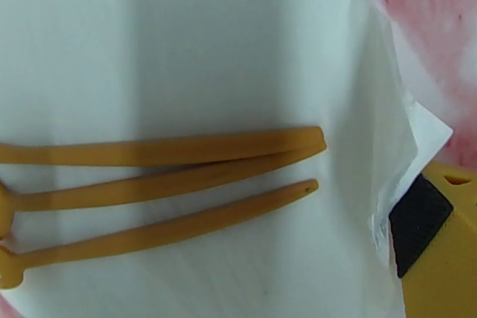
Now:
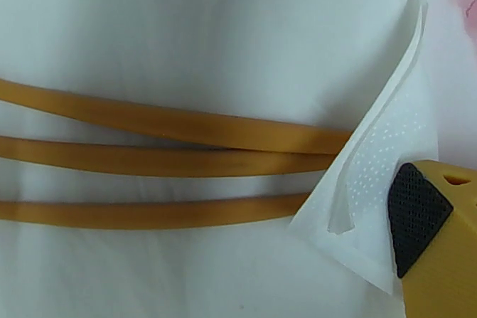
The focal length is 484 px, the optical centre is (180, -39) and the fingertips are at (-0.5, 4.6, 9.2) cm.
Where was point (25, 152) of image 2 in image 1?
[58, 202]
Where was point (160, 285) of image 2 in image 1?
[192, 288]
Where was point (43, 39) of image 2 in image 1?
[49, 105]
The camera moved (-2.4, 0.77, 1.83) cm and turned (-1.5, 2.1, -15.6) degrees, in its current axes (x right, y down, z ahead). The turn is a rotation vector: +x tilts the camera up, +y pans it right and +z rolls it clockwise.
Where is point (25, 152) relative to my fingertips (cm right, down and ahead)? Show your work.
Match in image 1: (58, 202)
Lens distortion: too large to triangulate
Estimated depth: about 14.1 cm
Right of the camera: about -5.0 cm
Down from the camera: about 6.2 cm
Offset = (right, down, depth) - fingertips = (-5.0, 6.2, 14.1) - (-0.5, 4.6, 9.2) = (-4.5, 1.6, 4.9) cm
Would closing now pinch that exact spot? no
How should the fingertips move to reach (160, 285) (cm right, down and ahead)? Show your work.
Match in image 1: (192, 288)
Lens distortion: too large to triangulate
Estimated depth: about 11.9 cm
Right of the camera: about -0.6 cm
Down from the camera: about 9.7 cm
Offset = (right, down, depth) - fingertips = (-0.6, 9.7, 11.9) - (-0.5, 4.6, 9.2) = (-0.1, 5.1, 2.7) cm
Would closing now pinch that exact spot? no
